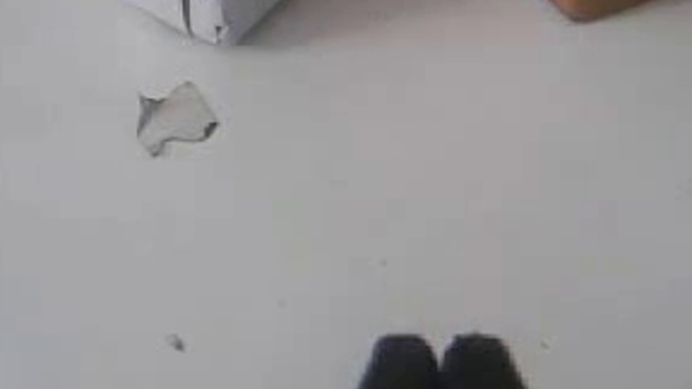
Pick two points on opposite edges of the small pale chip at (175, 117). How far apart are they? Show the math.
True size ≈ 1.9 cm
Edges: (138, 128), (209, 108)
Apparent size = √((209 − 138)² + (128 − 108)²) = 74 px
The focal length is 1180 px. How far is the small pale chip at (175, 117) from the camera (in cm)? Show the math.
Distance from the camera = focal length × true size / apparent size = 1180 × 1.9 / 74 = 30.3 cm
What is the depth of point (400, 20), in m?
0.345
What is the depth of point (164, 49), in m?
0.328
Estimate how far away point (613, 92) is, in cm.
32.9
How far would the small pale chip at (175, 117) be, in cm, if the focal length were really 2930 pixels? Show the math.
Distance from the camera = focal length × true size / apparent size = 2930 × 1.9 / 74 = 75.2 cm
